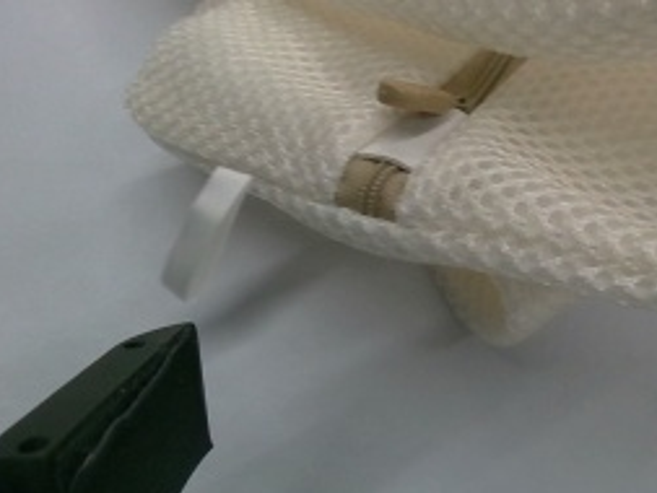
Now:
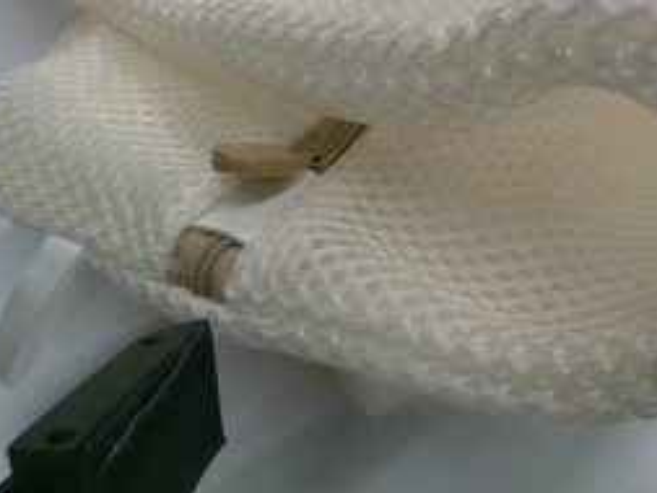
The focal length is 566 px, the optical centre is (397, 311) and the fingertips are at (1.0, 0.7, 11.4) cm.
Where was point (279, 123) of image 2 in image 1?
[425, 67]
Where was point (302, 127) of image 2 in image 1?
[445, 73]
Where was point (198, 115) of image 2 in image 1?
[351, 60]
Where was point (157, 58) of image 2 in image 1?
[305, 12]
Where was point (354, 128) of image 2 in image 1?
[494, 74]
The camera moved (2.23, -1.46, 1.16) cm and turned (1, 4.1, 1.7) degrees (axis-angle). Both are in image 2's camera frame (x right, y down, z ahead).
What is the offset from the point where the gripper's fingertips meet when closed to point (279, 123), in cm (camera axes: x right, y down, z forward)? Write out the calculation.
In image 1: (425, 67)
Lens distortion: small
Corrected for the turn = (425, 67) rotated by (-1, -4.1, -1.7) degrees = (377, 79)
Disparity in x = 377 - 279 = 98 px
Pixels from centre = 377 - 397 = -20 px
Depth = (focal length * move right - pixels from centre * move ahead) / disparity = (566 * 2.23 - (-20) * 1.16) / 98 = (1262.18 - (-23.2)) / 98 = 1285.38 / 98 = 13.1 cm
Right of the camera = (x - centre x) * depth / focal length = (279 - 397) * 13.1 / 566 = -2.7 cm
Down from the camera = (y - centre y) * depth / focal length = (123 - 311) * 13.1 / 566 = -4.4 cm
Offset = (right, down, depth) - fingertips = (-2.7, -4.4, 13.1) - (1.0, 0.7, 11.4) = (-3.7, -5.1, 1.7) cm
Would closing now pinch that exact spot? no
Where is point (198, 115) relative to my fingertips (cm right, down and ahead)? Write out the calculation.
In image 1: (351, 60)
Lens distortion: small
Corrected for the turn = (351, 60) rotated by (-1, -4.1, -1.7) degrees = (303, 72)
Disparity in x = 303 - 198 = 105 px
Pixels from centre = 303 - 397 = -94 px
Depth = (focal length * move right - pixels from centre * move ahead) / disparity = (566 * 2.23 - (-94) * 1.16) / 105 = (1262.18 - (-109.04)) / 105 = 1371.22 / 105 = 13.1 cm
Right of the camera = (x - centre x) * depth / focal length = (198 - 397) * 13.1 / 566 = -4.6 cm
Down from the camera = (y - centre y) * depth / focal length = (115 - 311) * 13.1 / 566 = -4.5 cm
Offset = (right, down, depth) - fingertips = (-4.6, -4.5, 13.1) - (1.0, 0.7, 11.4) = (-5.6, -5.2, 1.7) cm
Would closing now pinch that exact spot? no
